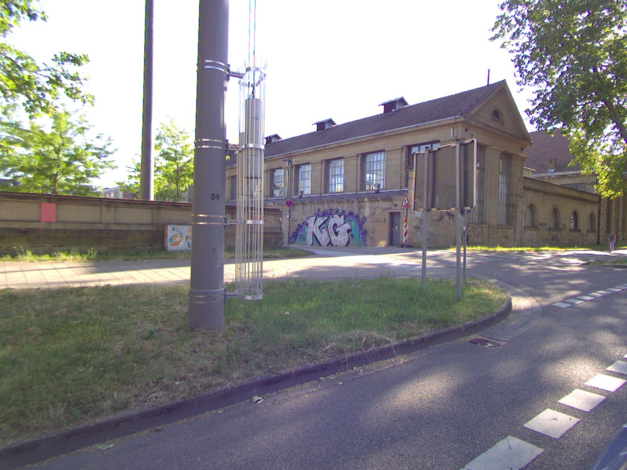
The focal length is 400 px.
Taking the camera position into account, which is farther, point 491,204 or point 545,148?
point 545,148

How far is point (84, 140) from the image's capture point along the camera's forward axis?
18764 millimetres

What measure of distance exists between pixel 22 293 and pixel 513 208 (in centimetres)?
3087

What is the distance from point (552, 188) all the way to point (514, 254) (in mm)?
19608

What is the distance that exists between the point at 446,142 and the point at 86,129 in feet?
55.1

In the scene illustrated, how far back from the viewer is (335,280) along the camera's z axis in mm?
8709

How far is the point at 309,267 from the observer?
35.2 feet

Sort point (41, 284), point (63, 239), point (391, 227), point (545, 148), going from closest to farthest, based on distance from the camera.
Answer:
point (41, 284) < point (63, 239) < point (391, 227) < point (545, 148)

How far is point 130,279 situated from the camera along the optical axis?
26.2 feet

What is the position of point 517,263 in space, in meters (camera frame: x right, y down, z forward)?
(7.54, 1.02, 14.57)

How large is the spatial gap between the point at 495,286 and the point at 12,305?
8997mm

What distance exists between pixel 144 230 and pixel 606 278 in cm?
1426

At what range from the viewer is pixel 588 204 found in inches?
1585

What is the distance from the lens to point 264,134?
5.19 meters

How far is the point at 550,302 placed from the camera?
7994 millimetres

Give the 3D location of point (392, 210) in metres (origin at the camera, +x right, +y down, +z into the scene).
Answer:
(4.73, -1.45, 23.71)

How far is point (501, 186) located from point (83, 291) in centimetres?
2852

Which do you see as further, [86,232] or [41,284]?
[86,232]

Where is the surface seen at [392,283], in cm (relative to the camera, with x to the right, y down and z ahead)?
(165, 97, 826)

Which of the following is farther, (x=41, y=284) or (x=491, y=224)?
(x=491, y=224)

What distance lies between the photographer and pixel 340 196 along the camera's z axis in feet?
88.8

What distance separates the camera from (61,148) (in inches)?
720

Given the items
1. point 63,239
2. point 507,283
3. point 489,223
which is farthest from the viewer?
point 489,223
